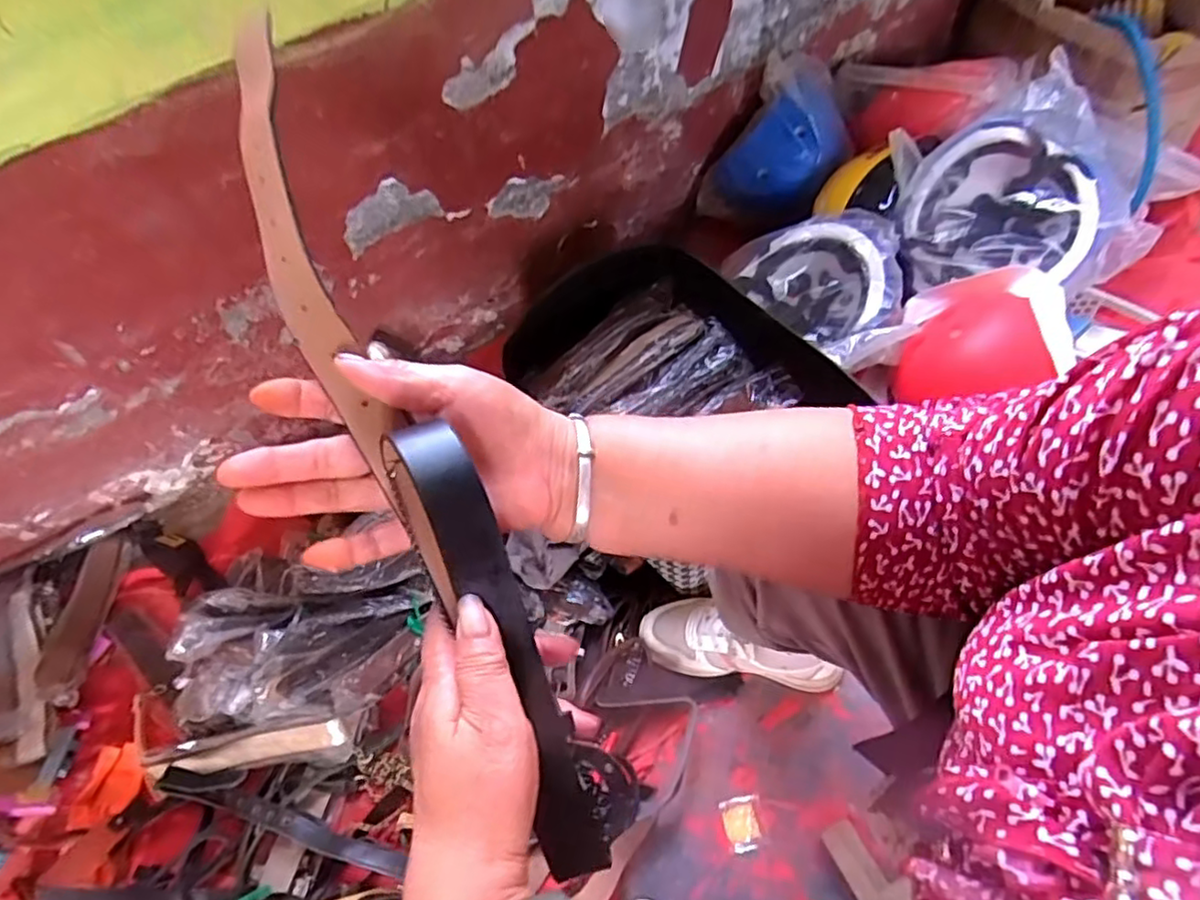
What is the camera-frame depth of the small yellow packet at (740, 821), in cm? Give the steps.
Edge pixels: (737, 796), (747, 854)
Real span parallel to the image plane ~ 6.6 cm
Span in pixels = sqrt((747 - 737)**2 + (854 - 796)**2) = 59 px
Focal length ~ 650 px
Depth = focal length * real span / span in pixels = 650 * 6.6 / 59 = 72.7 cm
